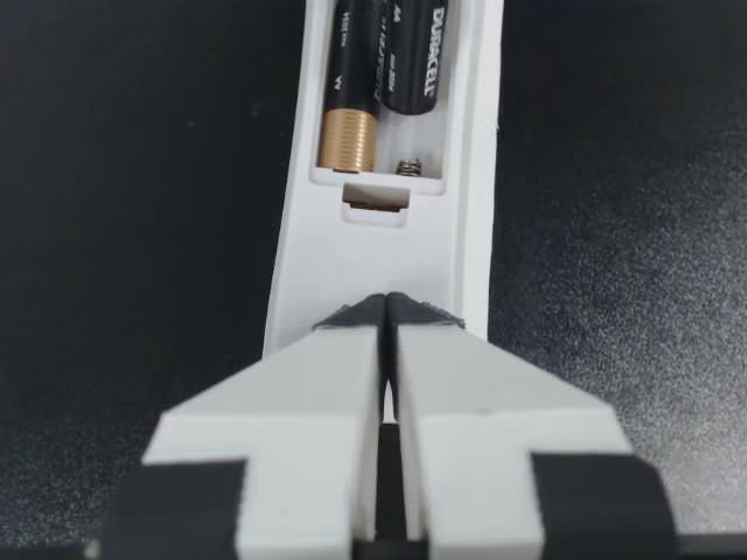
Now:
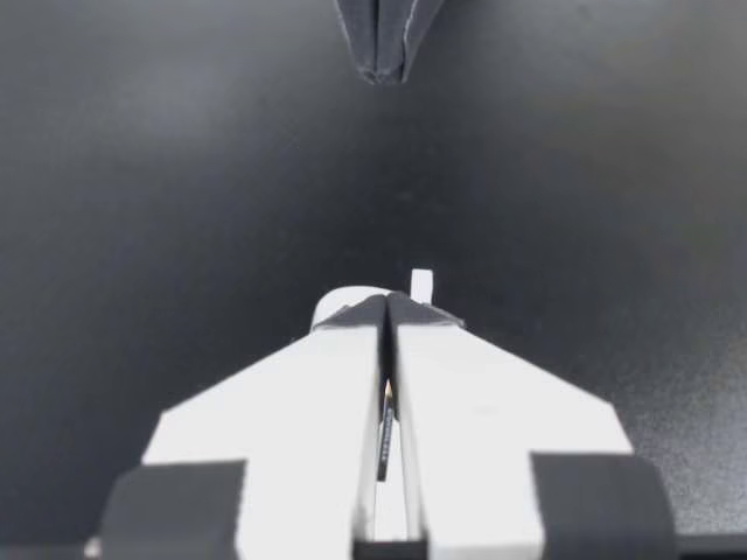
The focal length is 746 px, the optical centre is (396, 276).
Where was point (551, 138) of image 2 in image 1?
out of view
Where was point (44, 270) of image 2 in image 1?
out of view
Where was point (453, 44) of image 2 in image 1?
out of view
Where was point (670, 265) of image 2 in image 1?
out of view
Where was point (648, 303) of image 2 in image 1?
out of view
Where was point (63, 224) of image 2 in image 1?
out of view
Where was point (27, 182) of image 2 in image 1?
out of view
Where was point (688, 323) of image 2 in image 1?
out of view
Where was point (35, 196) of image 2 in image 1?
out of view
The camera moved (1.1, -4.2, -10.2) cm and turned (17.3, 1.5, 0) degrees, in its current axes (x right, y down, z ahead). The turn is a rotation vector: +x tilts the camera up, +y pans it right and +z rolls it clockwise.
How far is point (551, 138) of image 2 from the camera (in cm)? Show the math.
Match in image 1: out of view, so can't triangulate
Depth: about 37.1 cm
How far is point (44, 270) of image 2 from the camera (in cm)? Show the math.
Match in image 1: out of view, so can't triangulate
Depth: about 32.8 cm
